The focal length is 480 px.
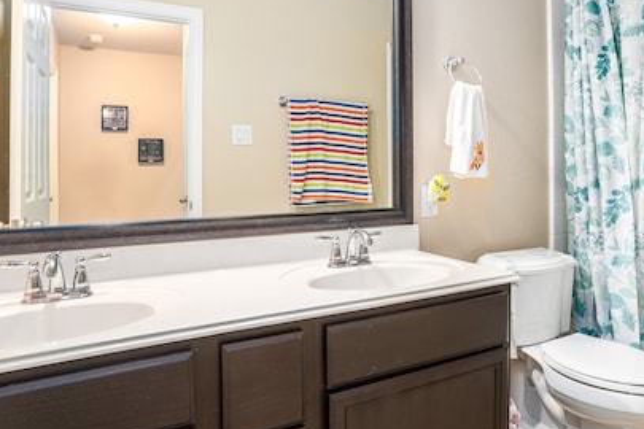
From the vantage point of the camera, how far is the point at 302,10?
171 centimetres

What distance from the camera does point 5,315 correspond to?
1.23m

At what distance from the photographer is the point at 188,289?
52.8 inches

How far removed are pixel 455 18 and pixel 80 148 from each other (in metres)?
1.47

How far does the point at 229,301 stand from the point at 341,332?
278mm

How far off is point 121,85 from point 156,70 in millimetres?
107

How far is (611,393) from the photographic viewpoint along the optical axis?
1.47 meters

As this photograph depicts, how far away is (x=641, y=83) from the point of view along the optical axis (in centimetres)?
179

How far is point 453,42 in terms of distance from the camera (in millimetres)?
1939

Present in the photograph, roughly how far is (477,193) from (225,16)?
1229 mm

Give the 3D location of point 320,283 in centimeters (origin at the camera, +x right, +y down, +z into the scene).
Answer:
(0, 21, 151)

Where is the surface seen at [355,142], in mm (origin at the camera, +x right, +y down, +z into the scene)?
(135, -276, 1813)

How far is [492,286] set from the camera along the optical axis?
4.57 ft

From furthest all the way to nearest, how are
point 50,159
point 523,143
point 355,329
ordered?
point 523,143, point 50,159, point 355,329

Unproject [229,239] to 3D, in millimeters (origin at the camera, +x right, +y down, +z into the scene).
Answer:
(-285, 77, 1615)

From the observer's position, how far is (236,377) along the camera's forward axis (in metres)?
1.09

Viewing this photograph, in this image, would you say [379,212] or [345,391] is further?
[379,212]

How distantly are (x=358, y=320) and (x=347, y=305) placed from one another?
0.19ft

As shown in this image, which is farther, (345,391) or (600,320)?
(600,320)

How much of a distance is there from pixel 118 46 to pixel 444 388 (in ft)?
4.50

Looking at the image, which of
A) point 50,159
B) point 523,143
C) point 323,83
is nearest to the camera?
point 50,159

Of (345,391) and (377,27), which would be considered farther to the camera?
(377,27)

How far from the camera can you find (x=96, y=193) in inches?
58.5
